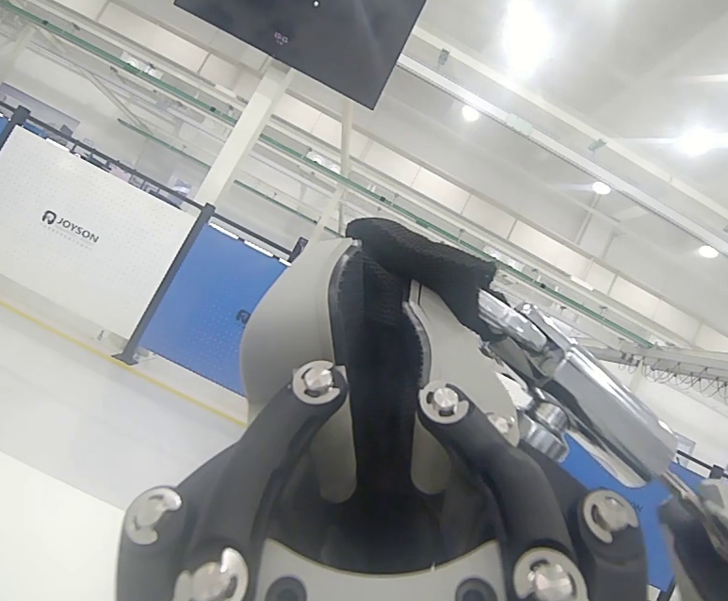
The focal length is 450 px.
The camera is separated from pixel [25, 210] by 3.07 m.
The camera is separated from pixel [552, 265] by 6.10 m.
The camera is separated from pixel [146, 433] by 2.30 m.
